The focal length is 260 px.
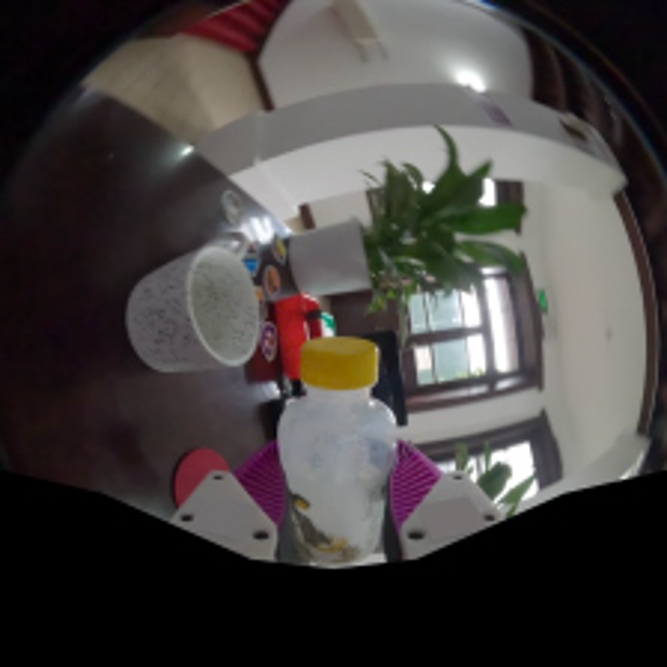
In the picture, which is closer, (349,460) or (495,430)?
(349,460)

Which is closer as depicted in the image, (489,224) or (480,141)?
(489,224)

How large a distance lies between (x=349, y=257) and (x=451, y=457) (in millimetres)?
3224

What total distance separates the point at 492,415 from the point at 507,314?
1453 mm

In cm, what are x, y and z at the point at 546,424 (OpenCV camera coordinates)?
(283.3, 122.6, 239.9)

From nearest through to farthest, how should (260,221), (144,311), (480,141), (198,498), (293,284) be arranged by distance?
(198,498)
(144,311)
(260,221)
(293,284)
(480,141)

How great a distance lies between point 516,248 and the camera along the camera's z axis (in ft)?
9.209

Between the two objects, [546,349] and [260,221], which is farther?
[546,349]

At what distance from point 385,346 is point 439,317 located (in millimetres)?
2660

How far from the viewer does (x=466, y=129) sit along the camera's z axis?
75.0cm

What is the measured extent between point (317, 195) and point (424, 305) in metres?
2.577

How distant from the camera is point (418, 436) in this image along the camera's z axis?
3101 mm

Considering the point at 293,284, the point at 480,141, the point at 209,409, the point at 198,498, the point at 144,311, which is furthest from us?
the point at 480,141

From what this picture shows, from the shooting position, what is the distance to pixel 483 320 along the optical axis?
3.236m

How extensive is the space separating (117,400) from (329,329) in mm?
447

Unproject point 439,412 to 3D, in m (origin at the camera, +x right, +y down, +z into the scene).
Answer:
(1.347, 1.025, 3.050)

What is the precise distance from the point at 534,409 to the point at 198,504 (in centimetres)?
395.2

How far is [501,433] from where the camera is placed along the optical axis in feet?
8.827

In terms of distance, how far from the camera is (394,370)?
1063 mm

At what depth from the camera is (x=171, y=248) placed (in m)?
0.210

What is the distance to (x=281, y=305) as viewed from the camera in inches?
16.64

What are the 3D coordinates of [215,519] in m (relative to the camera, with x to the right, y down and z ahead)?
(-0.040, 0.064, 0.064)

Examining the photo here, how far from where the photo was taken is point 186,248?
0.233m
